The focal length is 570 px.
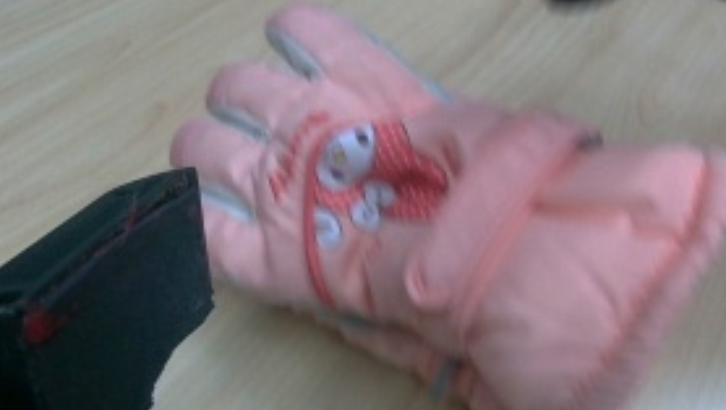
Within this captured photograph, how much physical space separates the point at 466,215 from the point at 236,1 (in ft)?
0.967

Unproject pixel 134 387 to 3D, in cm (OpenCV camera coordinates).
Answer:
(-2.8, 2.3, 7.6)

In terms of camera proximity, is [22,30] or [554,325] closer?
[554,325]

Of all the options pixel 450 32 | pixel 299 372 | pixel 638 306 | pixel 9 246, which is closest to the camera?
pixel 638 306

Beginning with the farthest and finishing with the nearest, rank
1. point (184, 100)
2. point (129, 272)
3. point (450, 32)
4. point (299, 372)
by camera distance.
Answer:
point (450, 32) > point (184, 100) > point (299, 372) > point (129, 272)

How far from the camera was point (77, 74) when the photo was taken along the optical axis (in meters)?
0.344

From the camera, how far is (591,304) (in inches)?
5.37

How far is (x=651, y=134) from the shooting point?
297 mm

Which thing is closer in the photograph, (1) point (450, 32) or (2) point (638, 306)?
(2) point (638, 306)

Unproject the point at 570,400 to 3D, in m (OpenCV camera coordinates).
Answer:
(0.051, 0.048, 0.137)

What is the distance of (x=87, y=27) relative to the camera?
37.2 cm

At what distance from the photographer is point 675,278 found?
0.132m

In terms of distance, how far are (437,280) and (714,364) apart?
14.3 centimetres

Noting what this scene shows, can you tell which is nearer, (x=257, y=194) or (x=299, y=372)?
(x=257, y=194)

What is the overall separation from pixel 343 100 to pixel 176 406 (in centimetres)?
12.8

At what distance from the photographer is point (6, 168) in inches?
11.78

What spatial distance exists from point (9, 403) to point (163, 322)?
2.1 centimetres

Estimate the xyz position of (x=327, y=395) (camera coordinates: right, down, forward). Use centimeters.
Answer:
(-1.2, 7.1, 22.0)

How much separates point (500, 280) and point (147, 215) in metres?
0.097

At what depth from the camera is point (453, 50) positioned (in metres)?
0.348

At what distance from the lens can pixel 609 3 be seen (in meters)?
0.378

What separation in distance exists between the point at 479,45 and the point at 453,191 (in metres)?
0.222

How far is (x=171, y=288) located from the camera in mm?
82
